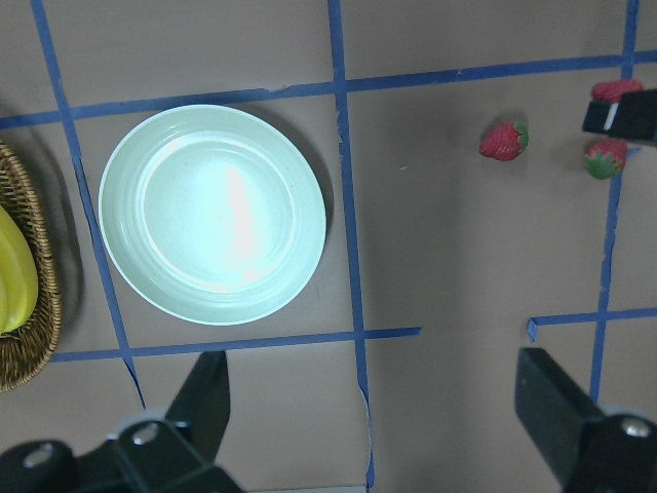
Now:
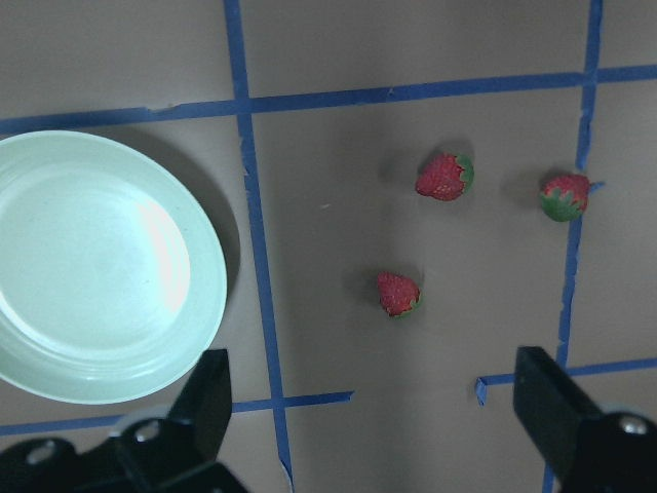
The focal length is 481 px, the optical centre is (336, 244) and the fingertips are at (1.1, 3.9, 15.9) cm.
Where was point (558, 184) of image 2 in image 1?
[600, 147]
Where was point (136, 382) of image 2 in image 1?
[250, 309]
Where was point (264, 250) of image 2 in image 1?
[352, 203]
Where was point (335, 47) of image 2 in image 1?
[414, 38]
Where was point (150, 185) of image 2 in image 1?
[267, 149]
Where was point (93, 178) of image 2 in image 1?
[223, 143]
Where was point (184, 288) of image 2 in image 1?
[289, 234]
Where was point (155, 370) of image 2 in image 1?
[265, 299]
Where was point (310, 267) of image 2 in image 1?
[389, 218]
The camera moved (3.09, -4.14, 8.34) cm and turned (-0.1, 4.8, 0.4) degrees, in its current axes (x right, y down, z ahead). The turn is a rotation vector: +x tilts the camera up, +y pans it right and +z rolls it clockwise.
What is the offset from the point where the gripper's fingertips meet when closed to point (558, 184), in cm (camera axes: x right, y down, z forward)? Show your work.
In image 1: (600, 147)
Lens distortion: small
Corrected for the turn = (600, 147) rotated by (0.1, -4.8, -0.4) degrees = (549, 148)
Parallax in y = 148 - 184 = -36 px
Pixels from centre = 148 - 244 = -96 px
Depth = (focal length * move down - pixels from centre * move ahead) / parallax = (481 * (-4.14) - (-96) * 8.34) / (-36) = (-1991.34 - (-800.64)) / (-36) = -1190.7 / (-36) = 33.1 cm
Right of the camera = (x - centre x) * depth / focal length = (558 - 336) * 33.1 / 481 = 15.3 cm
Down from the camera = (y - centre y) * depth / focal length = (184 - 244) * 33.1 / 481 = -4.1 cm
From the fingertips = (right, down, depth) - fingertips = (15.3, -4.1, 33.1) - (1.1, 3.9, 15.9) = (14.2, -8.0, 17.2) cm
If I closed now, would that point be between the fingertips? no
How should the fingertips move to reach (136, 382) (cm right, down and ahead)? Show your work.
In image 1: (250, 309)
Lens distortion: small
Corrected for the turn = (250, 309) rotated by (0.1, -4.8, -0.4) degrees = (208, 310)
Parallax in x = 208 - 136 = 72 px
Pixels from centre = 208 - 336 = -128 px
Depth = (focal length * move right - pixels from centre * move ahead) / parallax = (481 * 3.09 - (-128) * 8.34) / 72 = (1486.29 - (-1067.52)) / 72 = 2553.81 / 72 = 35.5 cm
Right of the camera = (x - centre x) * depth / focal length = (136 - 336) * 35.5 / 481 = -14.8 cm
Down from the camera = (y - centre y) * depth / focal length = (382 - 244) * 35.5 / 481 = 10.2 cm
From the fingertips = (right, down, depth) - fingertips = (-14.8, 10.2, 35.5) - (1.1, 3.9, 15.9) = (-15.9, 6.3, 19.6) cm
If I closed now, would that point be between the fingertips? no
